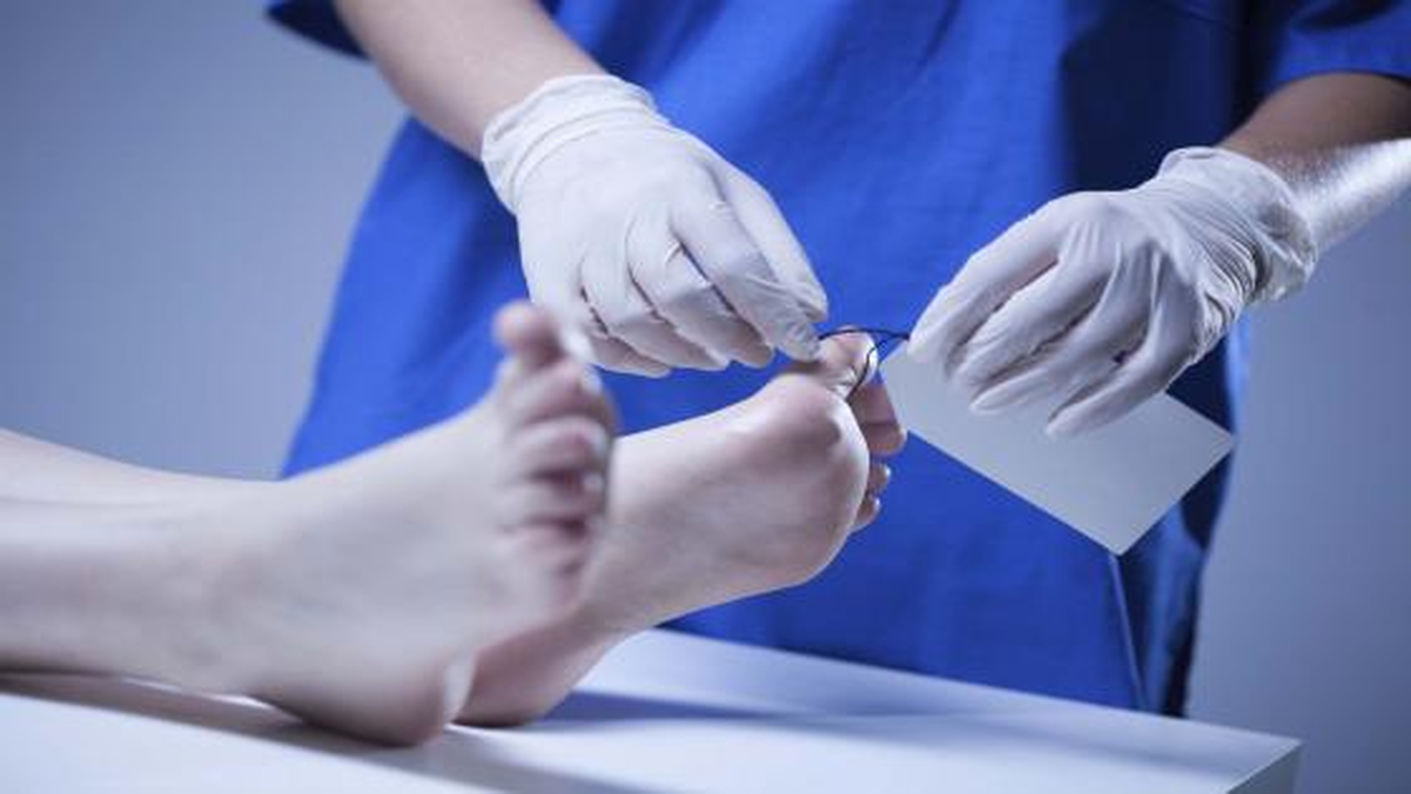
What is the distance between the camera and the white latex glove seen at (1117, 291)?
1.045 meters
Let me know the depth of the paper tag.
1.066 meters
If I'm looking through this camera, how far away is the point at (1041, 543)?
1.213 meters
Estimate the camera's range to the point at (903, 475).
1.224 meters
